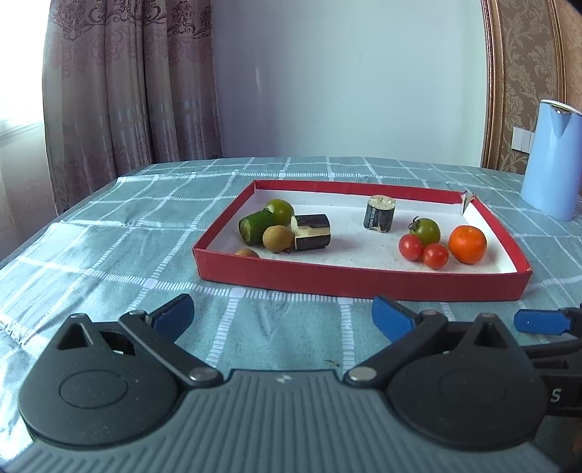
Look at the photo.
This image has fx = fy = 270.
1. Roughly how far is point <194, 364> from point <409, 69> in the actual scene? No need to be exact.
Roughly 119 centimeters.
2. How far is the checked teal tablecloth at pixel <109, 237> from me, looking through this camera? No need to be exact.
It's about 32 centimeters away.
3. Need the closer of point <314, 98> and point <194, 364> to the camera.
Point <194, 364> sits closer.
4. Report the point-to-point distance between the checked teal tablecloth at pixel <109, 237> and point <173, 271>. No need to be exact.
It's about 15 centimeters.
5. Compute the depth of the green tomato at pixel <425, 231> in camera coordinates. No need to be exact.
Depth: 25 centimeters.
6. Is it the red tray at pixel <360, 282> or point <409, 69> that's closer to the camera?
The red tray at pixel <360, 282> is the nearer one.
